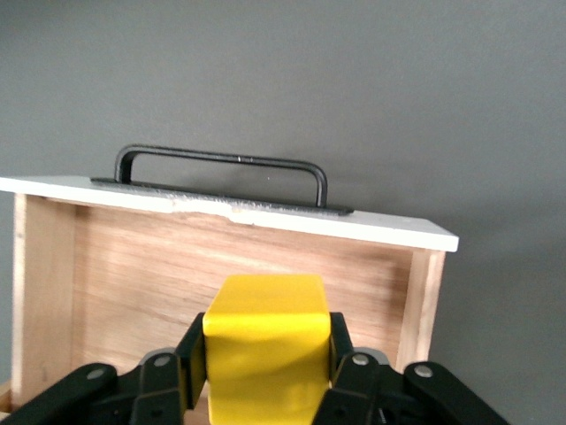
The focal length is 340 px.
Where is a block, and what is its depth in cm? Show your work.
Location: (266, 323)
Edges: (206, 349), (328, 349)
Span in pixels = 328 − 206 = 122 px
Physical span ≈ 4.8 cm
Distance = focal length × physical span ÷ span in pixels = 340 × 4.8 ÷ 122 = 13.4 cm
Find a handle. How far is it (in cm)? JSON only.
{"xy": [125, 159], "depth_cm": 25.6}
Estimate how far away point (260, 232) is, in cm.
28.0
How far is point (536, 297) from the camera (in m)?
0.37
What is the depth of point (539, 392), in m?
0.39
